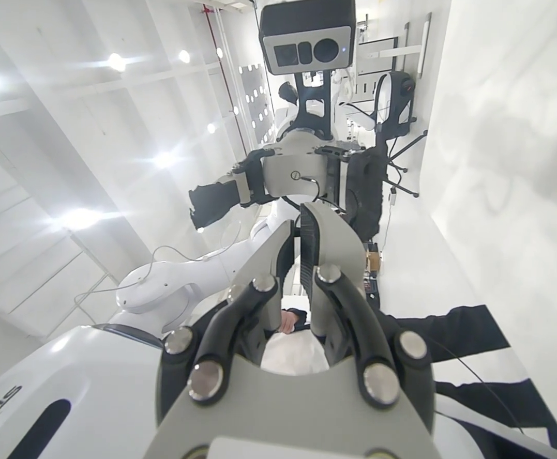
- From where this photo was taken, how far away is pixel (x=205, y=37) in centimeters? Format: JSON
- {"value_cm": 524.5}
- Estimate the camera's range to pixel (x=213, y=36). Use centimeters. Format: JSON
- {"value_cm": 540.4}
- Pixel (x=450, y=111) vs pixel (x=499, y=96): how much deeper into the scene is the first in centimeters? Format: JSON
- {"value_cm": 9.6}
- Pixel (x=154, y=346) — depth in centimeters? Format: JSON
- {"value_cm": 40.1}
